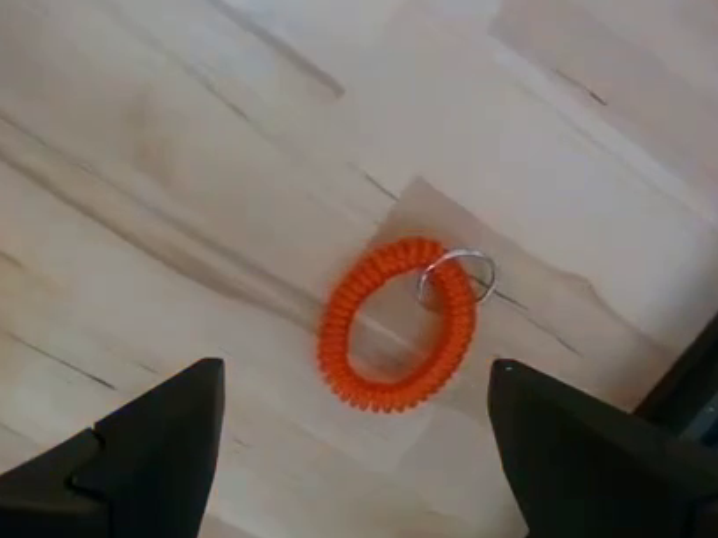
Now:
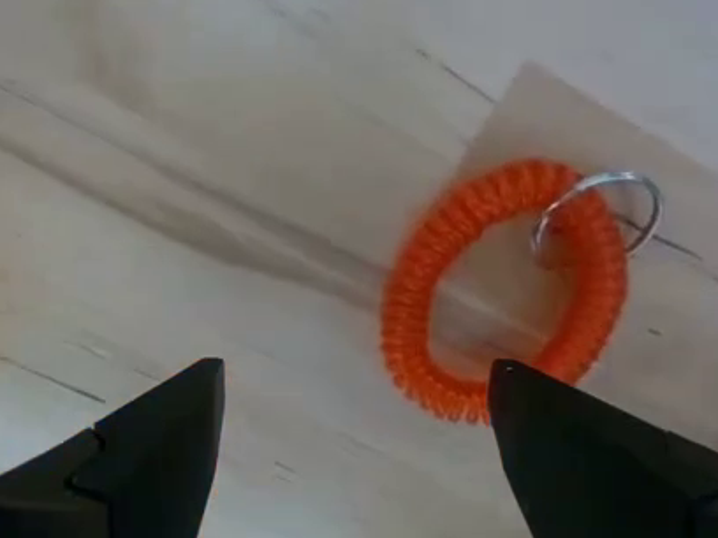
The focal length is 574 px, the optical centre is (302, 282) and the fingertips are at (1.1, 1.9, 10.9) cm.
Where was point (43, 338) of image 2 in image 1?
[74, 337]
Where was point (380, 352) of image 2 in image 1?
[315, 359]
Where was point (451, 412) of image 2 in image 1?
[361, 404]
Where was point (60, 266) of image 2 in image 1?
[96, 286]
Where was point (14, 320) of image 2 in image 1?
[55, 323]
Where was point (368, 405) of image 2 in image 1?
[305, 397]
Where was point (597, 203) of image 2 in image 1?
[457, 267]
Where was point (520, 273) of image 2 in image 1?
[409, 310]
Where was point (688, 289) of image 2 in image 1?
[517, 328]
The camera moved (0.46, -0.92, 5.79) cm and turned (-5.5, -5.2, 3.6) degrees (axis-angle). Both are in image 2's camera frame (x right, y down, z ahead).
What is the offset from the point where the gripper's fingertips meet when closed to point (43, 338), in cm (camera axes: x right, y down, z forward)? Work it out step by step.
Match in image 1: (74, 337)
Lens distortion: small
Corrected for the turn = (74, 337) rotated by (5.5, 5.2, -3.6) degrees = (135, 293)
Shift in x = 135 - 43 = 92 px
Pixels from centre = 135 - 302 = -167 px
Depth = (focal length · move right - pixels from centre · move ahead) / shift = (574 · 0.46 - (-167) · 5.79) / 92 = (264.04 - (-966.93)) / 92 = 1230.97 / 92 = 13.4 cm
Right of the camera = (x - centre x) · depth / focal length = (43 - 302) · 13.4 / 574 = -6.0 cm
Down from the camera = (y - centre y) · depth / focal length = (338 - 282) · 13.4 / 574 = 1.3 cm
Offset = (right, down, depth) - fingertips = (-6.0, 1.3, 13.4) - (1.1, 1.9, 10.9) = (-7.1, -0.6, 2.5) cm
Is that point where the fingertips would close? no
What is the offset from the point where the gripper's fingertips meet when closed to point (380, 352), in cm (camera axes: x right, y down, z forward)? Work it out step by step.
Match in image 1: (315, 359)
Lens distortion: small
Corrected for the turn = (315, 359) rotated by (5.5, 5.2, -3.6) degrees = (370, 301)
Shift in y = 301 - 352 = -51 px
Pixels from centre = 301 - 282 = 19 px
Depth = (focal length · move down - pixels from centre · move ahead) / shift = (574 · (-0.92) - 19 · 5.79) / (-51) = (-528.08 - 110.01) / (-51) = -638.09 / (-51) = 12.5 cm
Right of the camera = (x - centre x) · depth / focal length = (380 - 302) · 12.5 / 574 = 1.7 cm
Down from the camera = (y - centre y) · depth / focal length = (352 - 282) · 12.5 / 574 = 1.5 cm
Offset = (right, down, depth) - fingertips = (1.7, 1.5, 12.5) - (1.1, 1.9, 10.9) = (0.6, -0.4, 1.6) cm
Is that point where the fingertips would close? no
